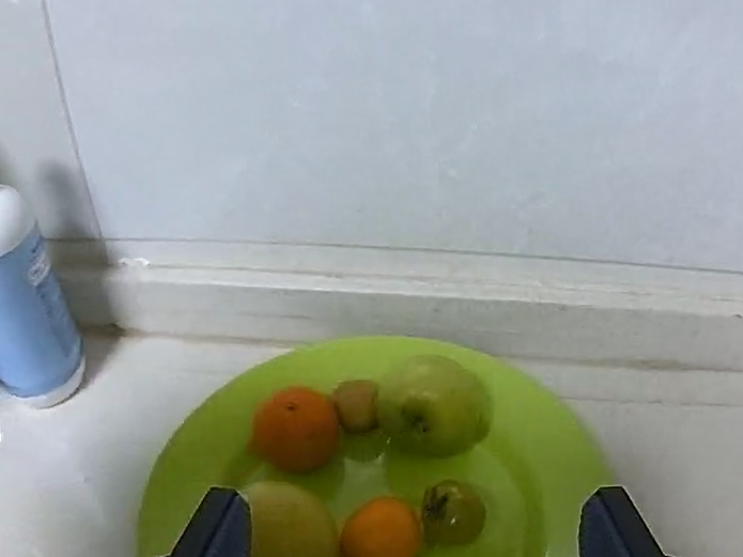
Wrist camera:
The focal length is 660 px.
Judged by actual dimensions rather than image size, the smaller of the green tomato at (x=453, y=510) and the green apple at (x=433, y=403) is the green tomato.
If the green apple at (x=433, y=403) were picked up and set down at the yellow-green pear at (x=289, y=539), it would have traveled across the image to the left.
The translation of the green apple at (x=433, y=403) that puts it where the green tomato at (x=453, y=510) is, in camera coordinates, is 0.008 m right, 0.044 m down and 0.030 m back.
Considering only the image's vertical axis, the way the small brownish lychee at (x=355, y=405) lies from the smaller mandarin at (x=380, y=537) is up.
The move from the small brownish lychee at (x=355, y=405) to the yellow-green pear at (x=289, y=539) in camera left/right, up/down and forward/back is 0.020 m left, 0.044 m down and 0.081 m back.
